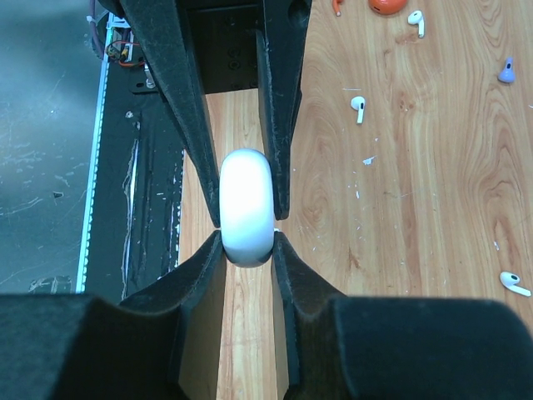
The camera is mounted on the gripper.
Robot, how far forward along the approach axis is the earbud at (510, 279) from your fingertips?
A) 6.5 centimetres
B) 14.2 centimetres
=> A) 6.5 centimetres
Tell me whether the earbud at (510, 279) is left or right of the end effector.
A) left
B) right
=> B) right
